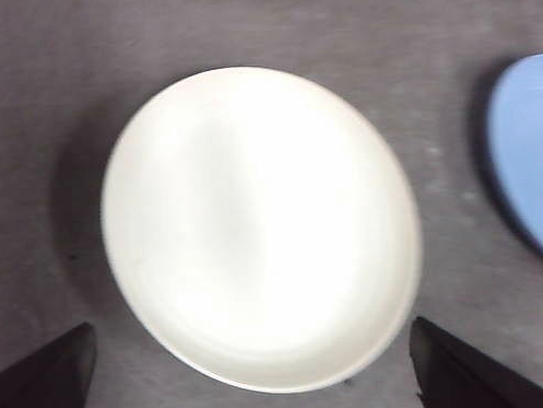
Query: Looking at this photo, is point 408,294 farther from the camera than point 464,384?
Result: Yes.
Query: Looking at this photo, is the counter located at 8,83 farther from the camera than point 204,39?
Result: No.
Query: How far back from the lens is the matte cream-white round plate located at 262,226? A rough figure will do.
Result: Around 32 cm.
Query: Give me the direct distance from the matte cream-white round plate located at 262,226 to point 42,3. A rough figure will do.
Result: Around 20 cm.
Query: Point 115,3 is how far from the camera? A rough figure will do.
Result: Around 34 cm.
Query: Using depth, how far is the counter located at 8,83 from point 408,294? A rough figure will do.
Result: Around 28 cm.
